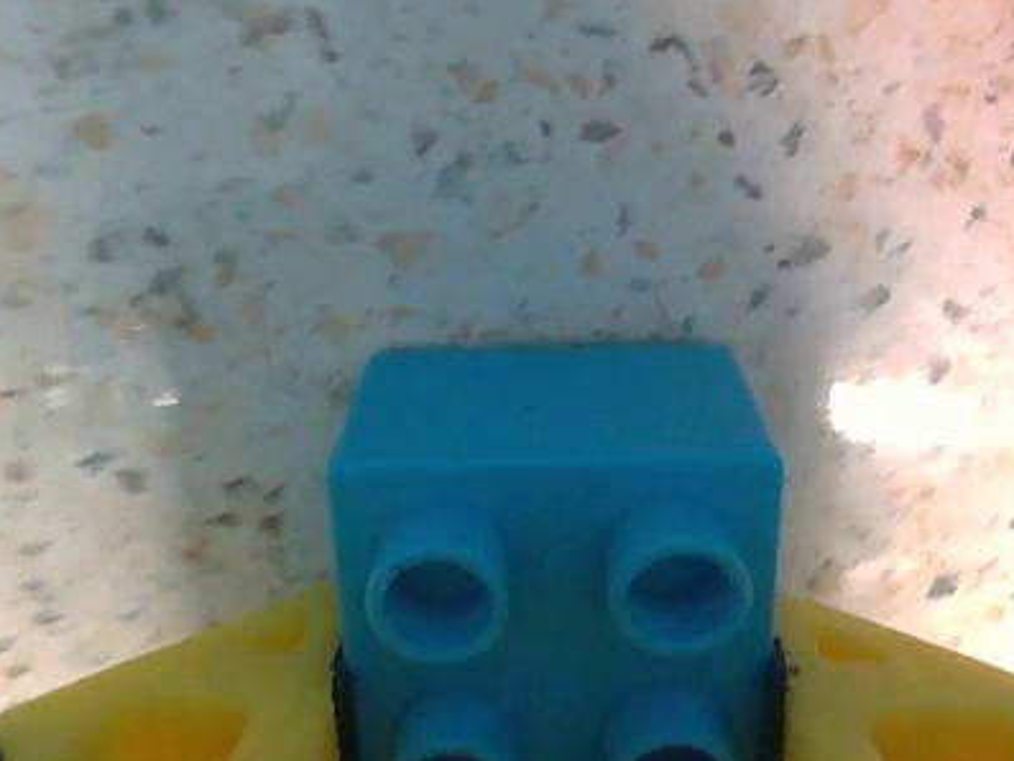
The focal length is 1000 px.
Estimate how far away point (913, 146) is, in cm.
8.3
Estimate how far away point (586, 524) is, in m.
0.068
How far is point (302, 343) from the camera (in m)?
0.085
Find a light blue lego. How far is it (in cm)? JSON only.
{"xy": [558, 514], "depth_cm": 6.8}
